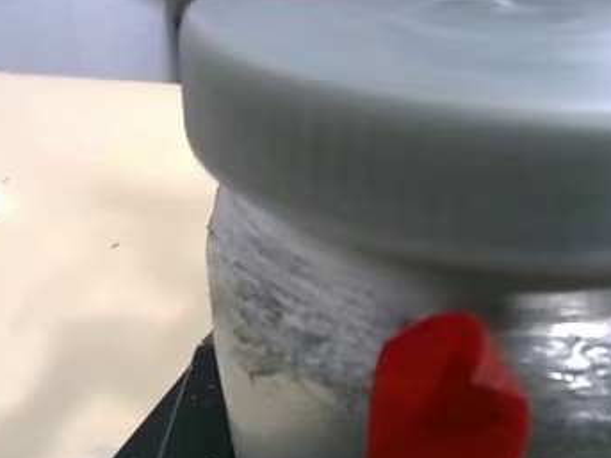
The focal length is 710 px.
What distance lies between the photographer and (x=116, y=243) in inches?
15.21

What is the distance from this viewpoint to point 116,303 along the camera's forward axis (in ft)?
1.094

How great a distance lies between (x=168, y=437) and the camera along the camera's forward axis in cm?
6.8

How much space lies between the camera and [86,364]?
0.960 ft

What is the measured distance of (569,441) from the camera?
52 mm

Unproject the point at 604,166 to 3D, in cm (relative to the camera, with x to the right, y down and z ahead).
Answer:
(2.2, -0.5, 5.0)

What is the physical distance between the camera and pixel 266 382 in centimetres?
5.7

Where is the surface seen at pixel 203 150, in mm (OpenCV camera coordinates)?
(-8, -6, 60)

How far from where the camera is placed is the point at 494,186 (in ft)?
0.167

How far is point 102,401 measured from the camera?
0.894 ft

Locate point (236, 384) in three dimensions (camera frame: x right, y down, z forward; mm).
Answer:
(-6, 13, 61)

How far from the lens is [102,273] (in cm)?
35.8
